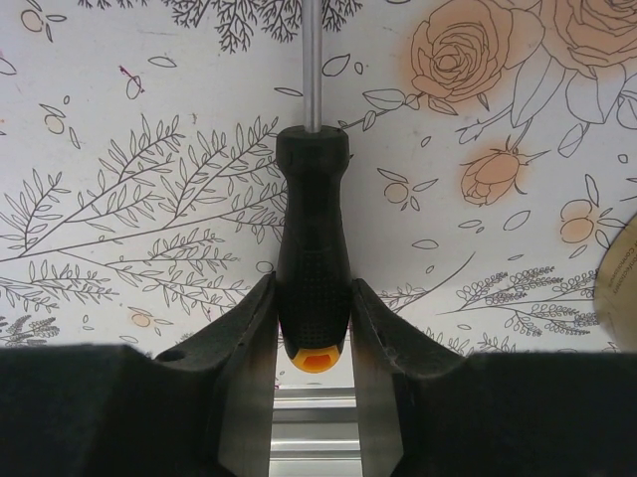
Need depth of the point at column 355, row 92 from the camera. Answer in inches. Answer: It's roughly 4.4 inches from the lens.
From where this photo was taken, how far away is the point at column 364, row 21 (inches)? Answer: Somewhere near 4.0 inches.
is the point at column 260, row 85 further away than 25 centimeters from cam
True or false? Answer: False
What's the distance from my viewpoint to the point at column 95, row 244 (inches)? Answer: Depth: 5.7 inches.
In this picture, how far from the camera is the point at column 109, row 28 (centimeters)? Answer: I'd say 10.6 centimeters.
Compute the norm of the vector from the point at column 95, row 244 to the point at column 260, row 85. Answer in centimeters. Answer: That's roughly 8.8 centimeters.
